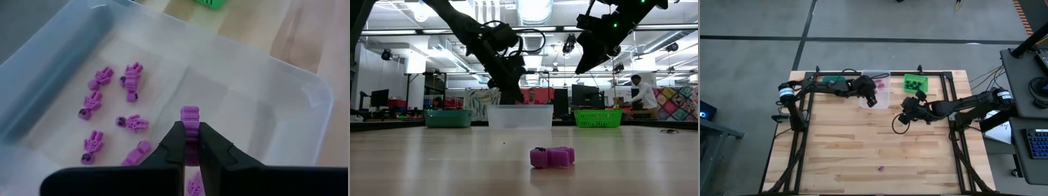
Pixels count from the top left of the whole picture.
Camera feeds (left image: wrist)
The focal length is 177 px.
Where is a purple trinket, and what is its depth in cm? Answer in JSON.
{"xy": [189, 121], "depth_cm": 10.5}
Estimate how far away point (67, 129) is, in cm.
19.3
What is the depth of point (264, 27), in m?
0.238
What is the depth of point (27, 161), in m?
0.184
